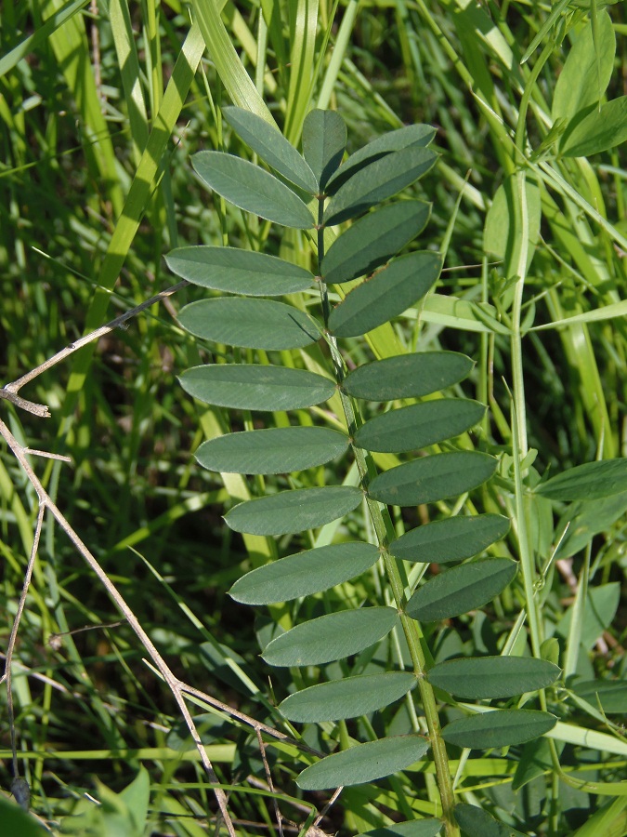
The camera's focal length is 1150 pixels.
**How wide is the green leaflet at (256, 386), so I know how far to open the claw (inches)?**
The green leaflet at (256, 386): about 0.3 inches.

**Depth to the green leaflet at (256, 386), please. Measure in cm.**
Maybe 21.6 centimeters.

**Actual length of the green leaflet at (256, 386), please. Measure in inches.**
Maybe 1.1 inches.

